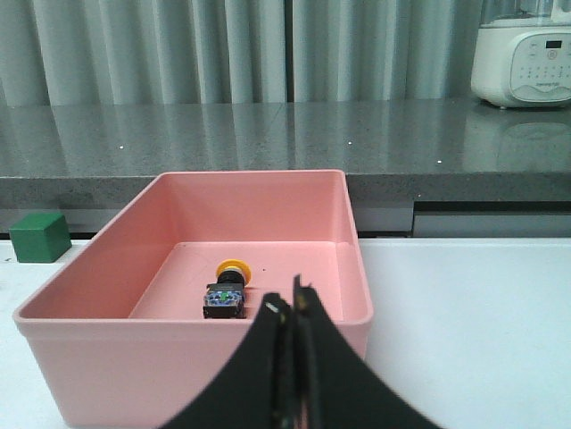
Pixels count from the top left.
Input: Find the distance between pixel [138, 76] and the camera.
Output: 119.8 centimeters.
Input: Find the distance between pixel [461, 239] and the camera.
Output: 58.8 centimeters.
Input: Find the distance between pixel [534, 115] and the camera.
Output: 86.0 centimeters.
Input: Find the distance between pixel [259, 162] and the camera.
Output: 63.7 centimeters.
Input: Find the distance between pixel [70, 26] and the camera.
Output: 116.0 centimeters.
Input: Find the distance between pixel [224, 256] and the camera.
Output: 56.3 centimeters.
